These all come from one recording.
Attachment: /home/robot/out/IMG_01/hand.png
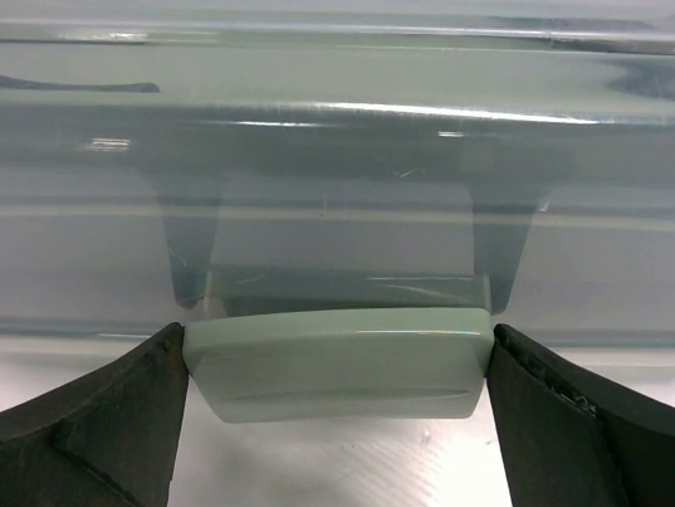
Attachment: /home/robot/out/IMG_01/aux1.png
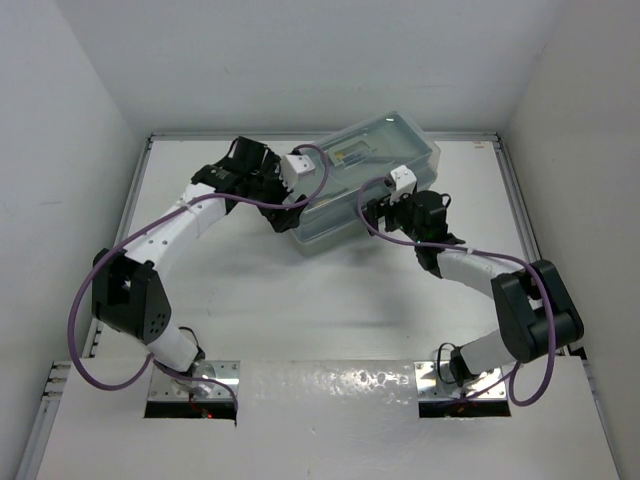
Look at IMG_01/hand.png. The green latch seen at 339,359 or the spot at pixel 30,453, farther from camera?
The green latch seen at 339,359.
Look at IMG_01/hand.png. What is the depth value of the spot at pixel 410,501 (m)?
Approx. 0.244 m.
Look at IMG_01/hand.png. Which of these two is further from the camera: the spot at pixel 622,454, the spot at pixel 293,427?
The spot at pixel 293,427.
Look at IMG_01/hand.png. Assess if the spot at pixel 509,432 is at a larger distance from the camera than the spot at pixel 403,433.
No.
